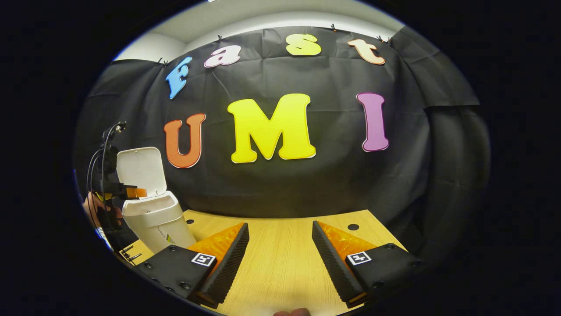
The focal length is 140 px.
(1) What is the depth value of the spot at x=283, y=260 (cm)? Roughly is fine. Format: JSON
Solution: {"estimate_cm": 38}
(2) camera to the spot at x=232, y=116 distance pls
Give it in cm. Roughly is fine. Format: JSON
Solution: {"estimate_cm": 57}
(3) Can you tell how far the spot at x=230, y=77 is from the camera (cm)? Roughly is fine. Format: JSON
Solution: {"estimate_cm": 55}
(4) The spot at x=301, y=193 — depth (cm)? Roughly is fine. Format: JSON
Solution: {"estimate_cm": 62}
